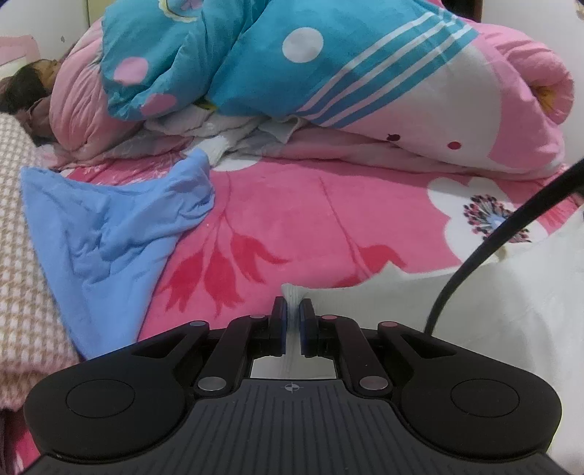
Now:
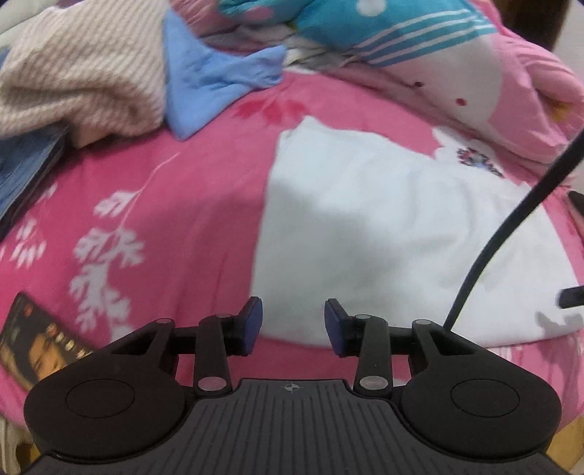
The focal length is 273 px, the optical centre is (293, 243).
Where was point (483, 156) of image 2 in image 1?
[490, 200]
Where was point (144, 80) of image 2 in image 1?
[23, 339]
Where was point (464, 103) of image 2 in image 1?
[459, 145]
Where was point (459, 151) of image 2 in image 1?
[465, 209]
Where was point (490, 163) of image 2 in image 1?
[499, 204]
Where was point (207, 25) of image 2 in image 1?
[107, 132]
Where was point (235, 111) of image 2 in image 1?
[166, 296]
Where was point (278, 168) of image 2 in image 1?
hidden
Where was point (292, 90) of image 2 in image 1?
[233, 212]
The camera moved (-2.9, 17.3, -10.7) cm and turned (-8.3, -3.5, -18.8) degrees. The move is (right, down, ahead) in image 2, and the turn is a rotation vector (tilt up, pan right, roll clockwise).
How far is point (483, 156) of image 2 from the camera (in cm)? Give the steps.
Same point in image 1: (490, 200)
Lens distortion: too large to triangulate
Depth: about 44.9 cm
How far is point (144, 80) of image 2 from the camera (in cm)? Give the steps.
Same point in image 1: (23, 339)
Lens distortion: too large to triangulate
Depth: about 23.6 cm
